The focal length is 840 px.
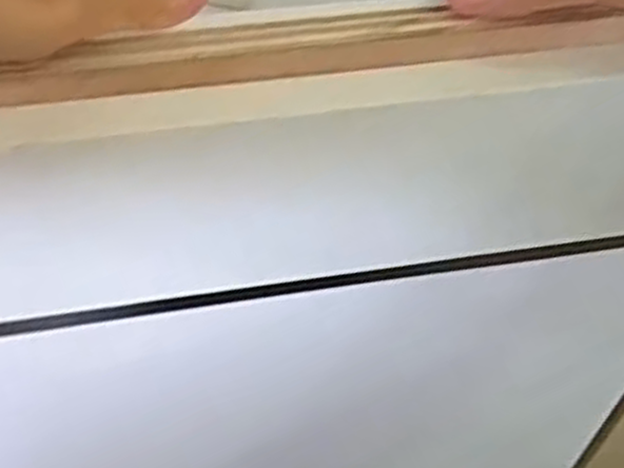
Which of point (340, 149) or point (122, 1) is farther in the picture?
point (340, 149)

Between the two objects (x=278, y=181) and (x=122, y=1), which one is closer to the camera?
(x=122, y=1)

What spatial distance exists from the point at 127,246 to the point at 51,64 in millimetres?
112

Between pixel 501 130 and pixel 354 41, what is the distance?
0.096m

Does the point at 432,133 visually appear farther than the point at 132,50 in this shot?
Yes

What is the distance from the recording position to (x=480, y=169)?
38.9 cm

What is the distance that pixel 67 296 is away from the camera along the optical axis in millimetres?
374

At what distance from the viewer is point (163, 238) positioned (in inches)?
15.24

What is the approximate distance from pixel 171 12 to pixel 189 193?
108 mm

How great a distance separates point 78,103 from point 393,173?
0.158 m

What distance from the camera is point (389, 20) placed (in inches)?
12.87

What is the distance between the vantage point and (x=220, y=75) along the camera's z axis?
1.001 ft

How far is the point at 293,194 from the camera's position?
39.4 centimetres

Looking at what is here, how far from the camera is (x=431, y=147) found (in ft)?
1.269

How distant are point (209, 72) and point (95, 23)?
0.153 feet

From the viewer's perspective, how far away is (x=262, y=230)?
0.394m

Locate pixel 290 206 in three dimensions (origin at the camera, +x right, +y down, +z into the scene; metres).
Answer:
(-0.010, -0.013, 0.394)

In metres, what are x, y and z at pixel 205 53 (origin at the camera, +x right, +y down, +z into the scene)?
(-0.039, -0.066, 0.303)

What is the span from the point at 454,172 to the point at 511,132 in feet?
0.100

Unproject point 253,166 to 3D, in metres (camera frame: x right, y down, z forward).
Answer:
(-0.027, -0.032, 0.391)

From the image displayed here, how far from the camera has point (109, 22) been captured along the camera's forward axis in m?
0.282
